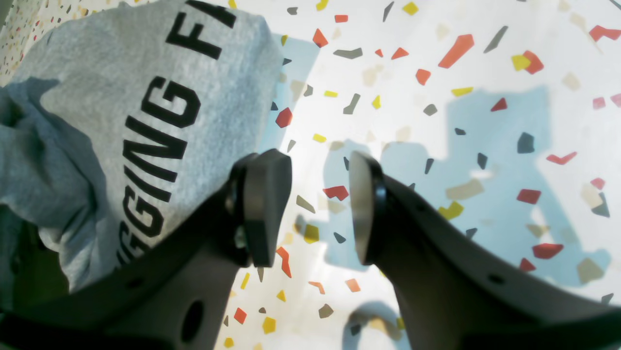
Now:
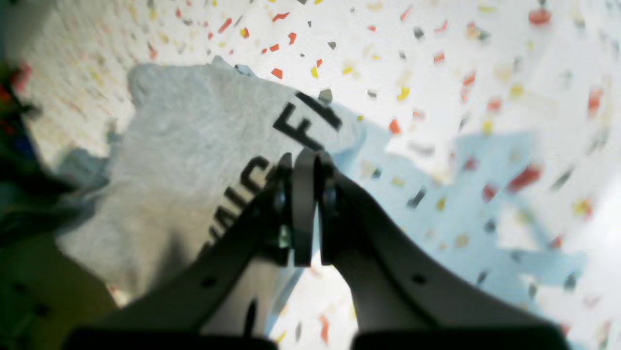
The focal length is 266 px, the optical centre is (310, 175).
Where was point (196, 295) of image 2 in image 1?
on the gripper
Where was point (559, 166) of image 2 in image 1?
[490, 32]
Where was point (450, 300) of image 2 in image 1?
on the gripper
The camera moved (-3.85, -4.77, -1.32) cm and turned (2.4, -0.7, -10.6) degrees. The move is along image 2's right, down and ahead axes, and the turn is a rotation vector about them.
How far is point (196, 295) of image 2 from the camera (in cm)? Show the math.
Match in image 1: it moves with the camera, so can't triangulate
Depth by eye ~ 5.3 cm
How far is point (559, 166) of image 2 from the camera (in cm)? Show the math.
Match in image 1: (490, 32)
Lens distortion: small
Corrected for the turn = (490, 32) rotated by (-2.4, 0.7, 10.6) degrees = (513, 80)
Disparity in y = 80 - 166 = -86 px
Pixels from centre = 80 - 175 = -95 px
Depth = (focal length * move down - pixels from centre * move ahead) / disparity = (266 * (-4.77) - (-95) * (-1.32)) / (-86) = (-1268.82 - 125.4) / (-86) = -1394.22 / (-86) = 16.2 cm
